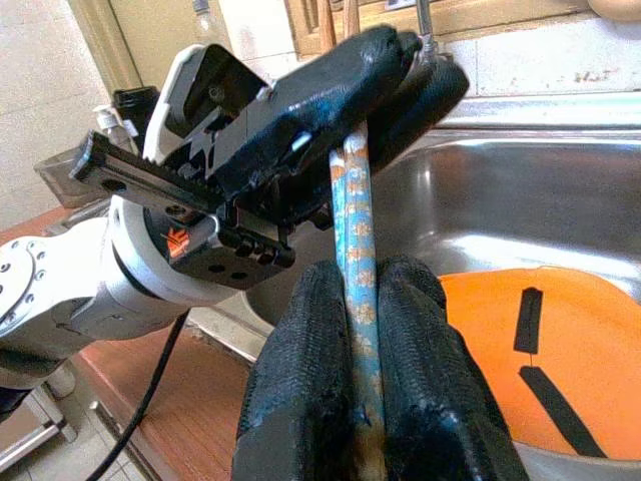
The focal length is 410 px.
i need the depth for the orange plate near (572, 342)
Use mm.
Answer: Around 336 millimetres.
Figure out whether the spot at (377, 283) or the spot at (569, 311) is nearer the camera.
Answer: The spot at (377, 283).
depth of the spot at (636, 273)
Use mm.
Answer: Around 423 millimetres.
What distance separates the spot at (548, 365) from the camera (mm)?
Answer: Around 324 millimetres.
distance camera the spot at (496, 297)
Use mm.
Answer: Around 396 millimetres.
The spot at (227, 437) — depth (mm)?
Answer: Around 220 millimetres.
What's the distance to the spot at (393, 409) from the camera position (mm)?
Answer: Around 62 millimetres.
